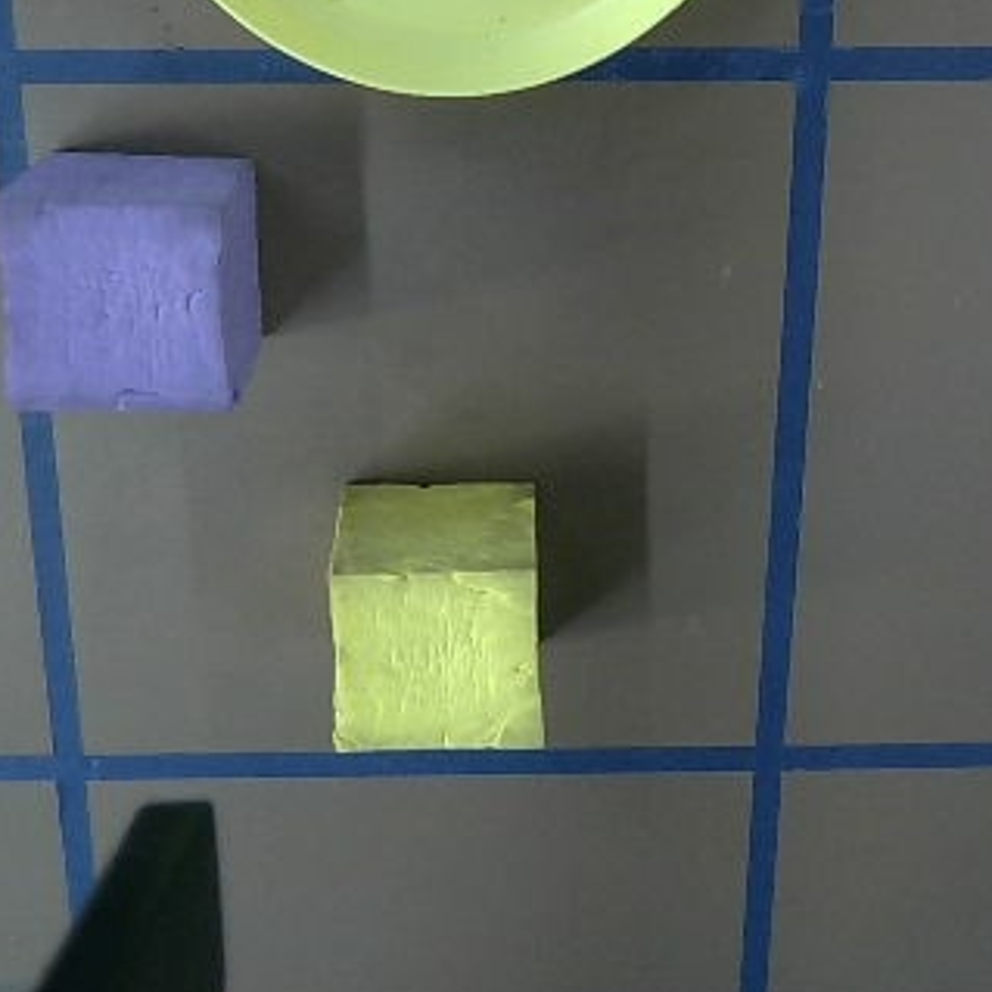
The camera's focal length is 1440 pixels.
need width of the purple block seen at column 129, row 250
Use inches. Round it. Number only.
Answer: 3
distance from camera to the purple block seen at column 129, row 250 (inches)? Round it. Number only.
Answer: 15
